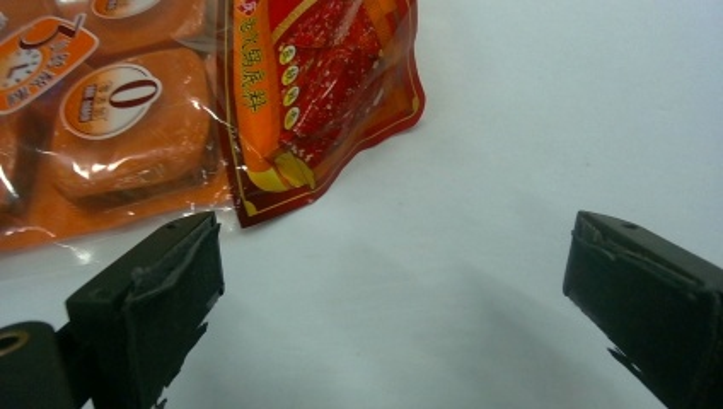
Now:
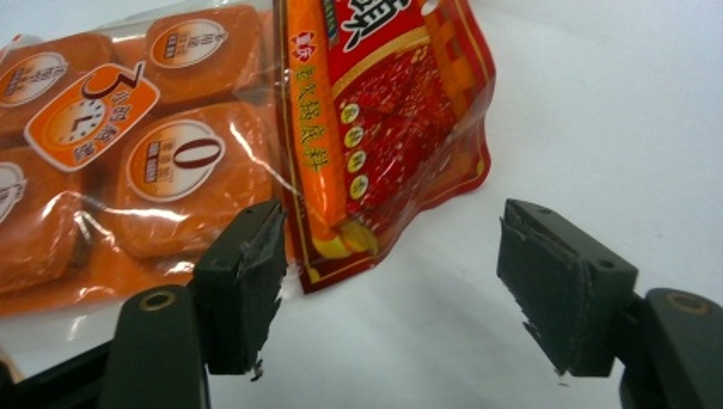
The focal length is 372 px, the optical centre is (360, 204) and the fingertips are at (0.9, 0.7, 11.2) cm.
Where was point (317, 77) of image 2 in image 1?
[259, 26]
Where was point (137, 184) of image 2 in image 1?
[71, 124]
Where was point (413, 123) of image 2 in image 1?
[339, 50]
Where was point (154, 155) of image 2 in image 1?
[89, 97]
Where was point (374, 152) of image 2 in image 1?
[306, 84]
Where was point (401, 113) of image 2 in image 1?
[331, 44]
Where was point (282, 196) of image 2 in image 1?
[217, 132]
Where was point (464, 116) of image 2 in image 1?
[389, 42]
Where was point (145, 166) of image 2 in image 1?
[80, 106]
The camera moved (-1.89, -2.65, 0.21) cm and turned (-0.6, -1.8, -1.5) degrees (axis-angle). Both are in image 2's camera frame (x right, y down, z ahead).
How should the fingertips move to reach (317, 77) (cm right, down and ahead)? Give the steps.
Match in image 1: (259, 26)
Lens distortion: small
With the camera's turn undone = (259, 26) rotated by (0.6, 1.8, 1.5) degrees = (276, 20)
Shift in y = 20 − 77 = -57 px
Pixels from centre = 20 − 204 = -184 px
Depth = (focal length × move down − pixels from centre × move ahead) ÷ shift = (372 × (-2.65) − (-184) × 0.21) ÷ (-57) = (-985.8 − (-38.64)) ÷ (-57) = -947.16 ÷ (-57) = 16.6 cm
Right of the camera = (x − centre x) × depth ÷ focal length = (317 − 360) × 16.6 ÷ 372 = -1.9 cm
Down from the camera = (y − centre y) × depth ÷ focal length = (77 − 204) × 16.6 ÷ 372 = -5.7 cm
From the fingertips = (right, down, depth) − fingertips = (-1.9, -5.7, 16.6) − (0.9, 0.7, 11.2) = (-2.8, -6.4, 5.4) cm
Between the fingers? no
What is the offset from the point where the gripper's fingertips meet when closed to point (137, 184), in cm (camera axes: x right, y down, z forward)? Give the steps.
Match in image 1: (71, 124)
Lens distortion: small
With the camera's turn undone = (71, 124) rotated by (0.6, 1.8, 1.5) degrees = (91, 115)
Shift in y = 115 − 184 = -69 px
Pixels from centre = 115 − 204 = -89 px
Depth = (focal length × move down − pixels from centre × move ahead) ÷ shift = (372 × (-2.65) − (-89) × 0.21) ÷ (-69) = (-985.8 − (-18.69)) ÷ (-69) = -967.11 ÷ (-69) = 14.0 cm
Right of the camera = (x − centre x) × depth ÷ focal length = (137 − 360) × 14.0 ÷ 372 = -8.4 cm
Down from the camera = (y − centre y) × depth ÷ focal length = (184 − 204) × 14.0 ÷ 372 = -0.8 cm
From the fingertips = (right, down, depth) − fingertips = (-8.4, -0.8, 14.0) − (0.9, 0.7, 11.2) = (-9.3, -1.5, 2.8) cm
Between the fingers? no
